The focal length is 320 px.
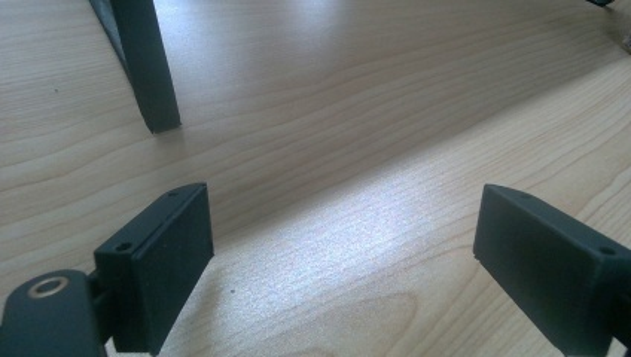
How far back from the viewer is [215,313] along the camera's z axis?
0.345 ft

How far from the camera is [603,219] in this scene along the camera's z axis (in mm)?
152

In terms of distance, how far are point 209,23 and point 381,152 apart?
150 millimetres

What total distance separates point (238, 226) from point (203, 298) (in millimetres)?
29

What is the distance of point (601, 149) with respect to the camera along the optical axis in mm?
187

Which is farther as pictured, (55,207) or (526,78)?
(526,78)

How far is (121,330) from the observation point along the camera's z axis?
0.202 ft

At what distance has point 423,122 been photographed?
180 millimetres

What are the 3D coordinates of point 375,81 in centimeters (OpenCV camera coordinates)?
(3.7, -6.1, 20.0)

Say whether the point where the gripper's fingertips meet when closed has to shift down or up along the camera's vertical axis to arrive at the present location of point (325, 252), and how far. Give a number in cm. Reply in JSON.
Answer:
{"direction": "down", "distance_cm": 2.1}

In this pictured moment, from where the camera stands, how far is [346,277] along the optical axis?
0.389 ft

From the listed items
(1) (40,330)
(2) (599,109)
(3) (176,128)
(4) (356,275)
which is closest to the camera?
(1) (40,330)

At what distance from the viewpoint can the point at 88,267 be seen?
10.9 centimetres

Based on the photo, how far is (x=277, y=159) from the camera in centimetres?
14.9

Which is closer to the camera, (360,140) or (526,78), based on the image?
(360,140)

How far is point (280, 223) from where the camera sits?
129 mm

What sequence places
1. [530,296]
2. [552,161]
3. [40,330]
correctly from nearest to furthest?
[40,330] → [530,296] → [552,161]

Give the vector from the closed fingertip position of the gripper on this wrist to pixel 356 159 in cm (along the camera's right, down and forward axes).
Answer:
(1.0, -1.7, 4.2)

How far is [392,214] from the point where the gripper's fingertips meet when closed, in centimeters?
3.5

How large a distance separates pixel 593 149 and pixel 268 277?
198mm

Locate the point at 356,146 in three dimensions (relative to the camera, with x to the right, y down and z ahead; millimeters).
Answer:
(20, -16, 162)

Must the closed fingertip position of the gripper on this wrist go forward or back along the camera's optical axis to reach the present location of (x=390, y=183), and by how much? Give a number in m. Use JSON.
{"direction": "forward", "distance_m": 0.036}

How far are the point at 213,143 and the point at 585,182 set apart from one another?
190 mm

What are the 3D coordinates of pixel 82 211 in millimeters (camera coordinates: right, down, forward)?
(-88, 13, 121)

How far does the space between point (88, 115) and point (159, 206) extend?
108 mm

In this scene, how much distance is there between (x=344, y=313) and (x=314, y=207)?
1.72 inches

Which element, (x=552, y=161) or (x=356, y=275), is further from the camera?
(x=552, y=161)
